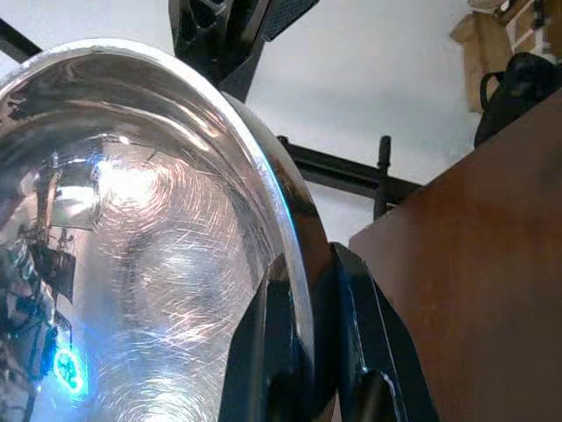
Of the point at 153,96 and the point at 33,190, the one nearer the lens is the point at 153,96.
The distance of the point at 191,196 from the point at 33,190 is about 74 millimetres.
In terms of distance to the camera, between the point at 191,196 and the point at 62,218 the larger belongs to the point at 62,218.
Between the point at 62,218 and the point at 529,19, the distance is 1266 millimetres.
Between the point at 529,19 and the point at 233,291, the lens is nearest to the point at 233,291.
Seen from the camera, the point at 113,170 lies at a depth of 145 millimetres.
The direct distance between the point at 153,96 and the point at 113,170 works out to 52 millimetres.
